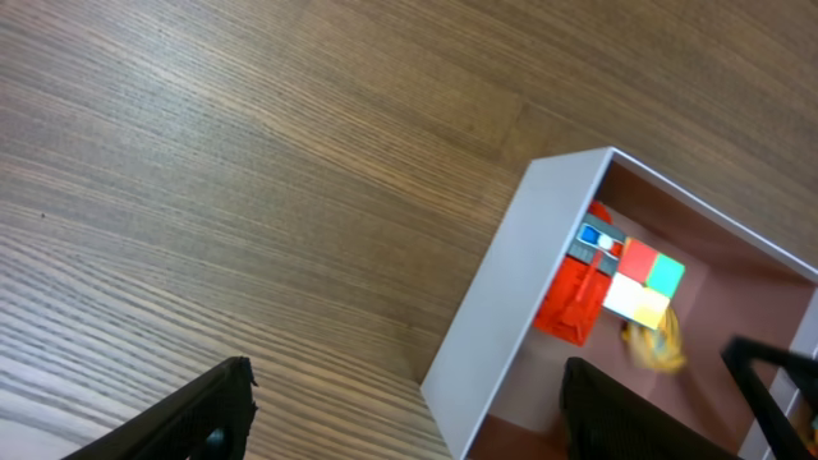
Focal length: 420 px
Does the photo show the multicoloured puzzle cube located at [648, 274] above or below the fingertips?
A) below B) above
B
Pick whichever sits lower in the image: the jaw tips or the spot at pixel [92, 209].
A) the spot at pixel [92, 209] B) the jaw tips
B
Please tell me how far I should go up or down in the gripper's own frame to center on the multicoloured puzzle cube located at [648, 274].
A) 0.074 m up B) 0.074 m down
B
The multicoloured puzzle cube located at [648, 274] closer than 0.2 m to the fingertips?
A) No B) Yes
A
